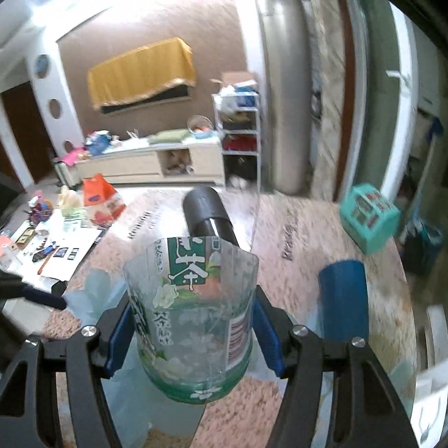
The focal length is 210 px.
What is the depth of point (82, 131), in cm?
225.4
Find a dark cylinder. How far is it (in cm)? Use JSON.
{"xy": [206, 216], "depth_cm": 30.7}
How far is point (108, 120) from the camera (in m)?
2.060
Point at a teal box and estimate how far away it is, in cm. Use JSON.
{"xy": [369, 218], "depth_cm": 25.7}
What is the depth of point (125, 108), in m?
1.864
